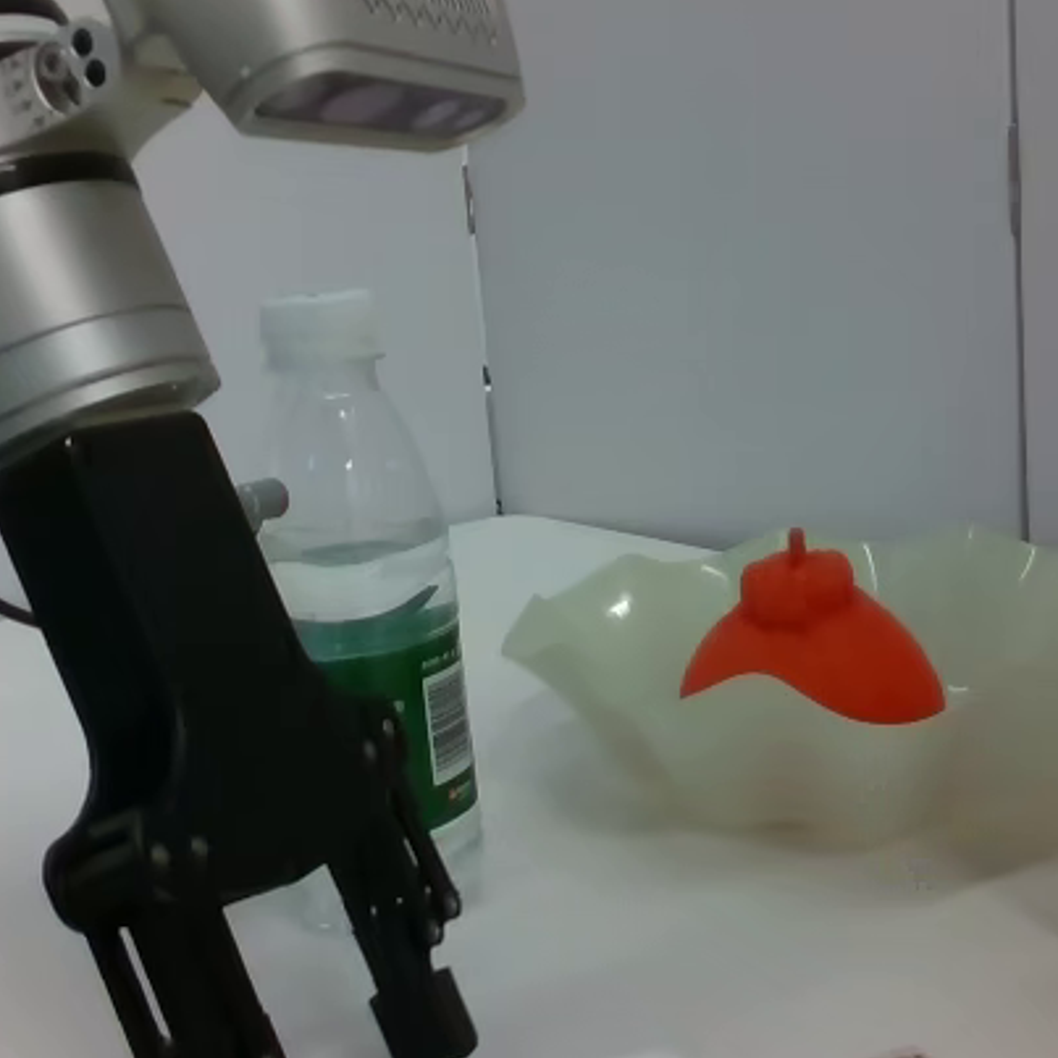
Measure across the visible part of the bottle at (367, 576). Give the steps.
Real span ≈ 17.0 cm
Endpoints: (277, 303), (467, 879)
Apparent span = sqrt((467 - 277)^2 + (879 - 303)^2) = 607 px
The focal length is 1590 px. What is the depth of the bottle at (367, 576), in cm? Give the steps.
Depth = focal length * real span / apparent span = 1590 * 17.0 / 607 = 44.5 cm
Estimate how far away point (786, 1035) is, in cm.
37.1
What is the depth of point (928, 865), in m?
0.457
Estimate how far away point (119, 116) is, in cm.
28.6
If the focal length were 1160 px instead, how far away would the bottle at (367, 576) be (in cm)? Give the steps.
Depth = focal length * real span / apparent span = 1160 * 17.0 / 607 = 32.5 cm
